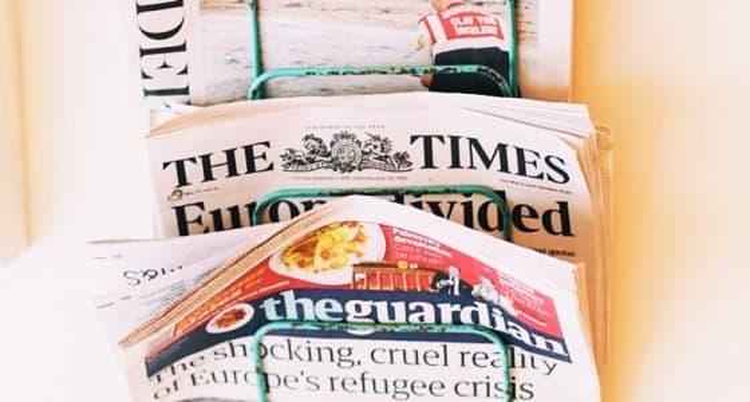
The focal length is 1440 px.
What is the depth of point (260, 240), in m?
0.91
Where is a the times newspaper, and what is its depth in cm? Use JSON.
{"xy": [389, 157], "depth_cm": 94.1}
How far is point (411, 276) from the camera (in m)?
0.95
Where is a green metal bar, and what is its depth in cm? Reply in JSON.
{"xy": [385, 190], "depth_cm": 94.8}
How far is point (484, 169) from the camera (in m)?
0.93
